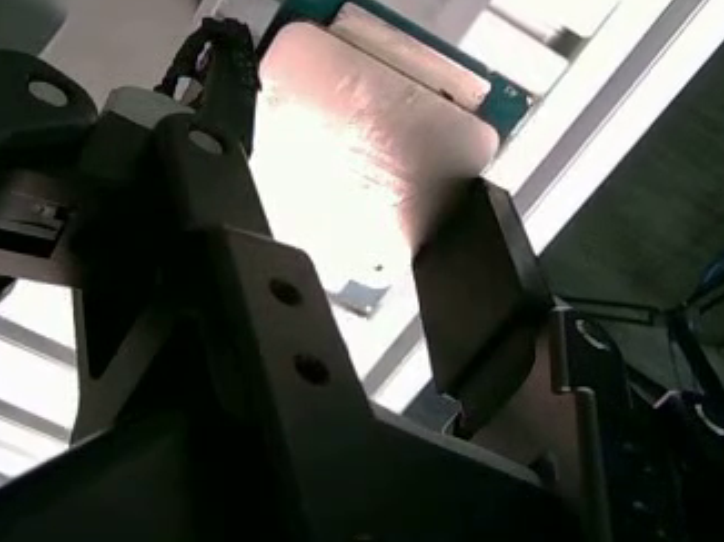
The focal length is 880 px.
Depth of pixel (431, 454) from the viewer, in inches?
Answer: 4 inches.
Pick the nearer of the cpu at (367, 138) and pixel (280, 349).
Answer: Pixel (280, 349).
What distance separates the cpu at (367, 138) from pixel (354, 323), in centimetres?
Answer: 19 centimetres.
